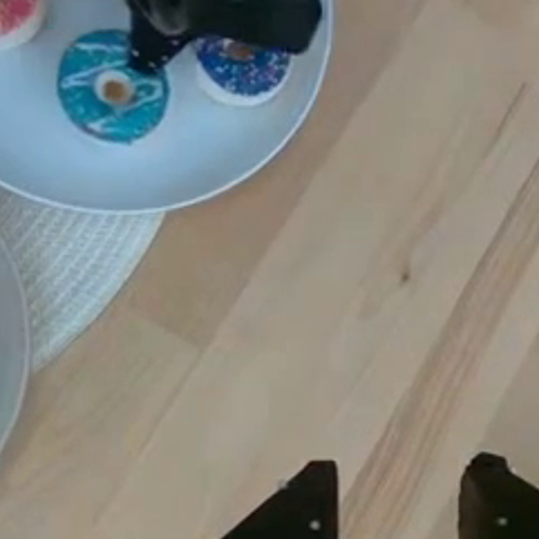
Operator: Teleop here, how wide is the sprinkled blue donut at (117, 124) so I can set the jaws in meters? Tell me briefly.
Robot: Side to side, the width of the sprinkled blue donut at (117, 124) is about 0.047 m.
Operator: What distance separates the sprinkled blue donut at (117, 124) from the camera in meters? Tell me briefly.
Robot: From the lens, the sprinkled blue donut at (117, 124) is about 0.312 m away.
